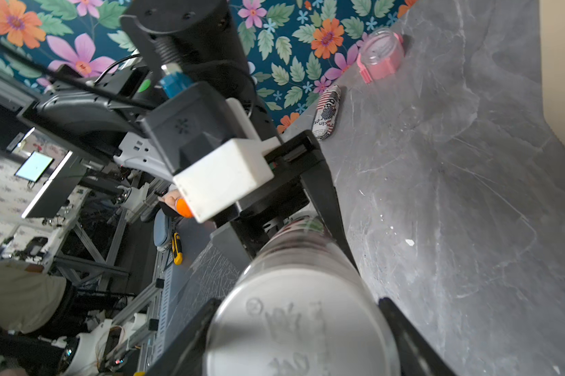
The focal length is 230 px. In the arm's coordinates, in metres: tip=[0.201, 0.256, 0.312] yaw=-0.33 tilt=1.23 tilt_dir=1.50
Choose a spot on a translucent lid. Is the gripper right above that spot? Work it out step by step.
Translucent lid: pixel (299, 335)
Spot straight below the gripper: (293, 311)
Offset right in the image ≈ 0.015 m
Offset up in the image ≈ -0.011 m
Image right, in the arm's axes = (cos(yaw), sin(yaw)) = (cos(-0.33), sin(-0.33)) = (0.946, -0.324)
Image up, in the arm's axes = (-sin(yaw), cos(yaw)) = (0.324, 0.946)
Move = offset right · image right + offset up · image up = 0.015 · (0.946, -0.324) + (-0.011) · (0.324, 0.946) = (0.011, -0.015) m
Goal = tip + move = (0.201, 0.256) + (0.011, -0.015) = (0.212, 0.241) m
Distance to move = √(0.011² + (-0.015)²) = 0.019 m
Lined up (within 0.02 m)? 0.019 < 0.02, so yes
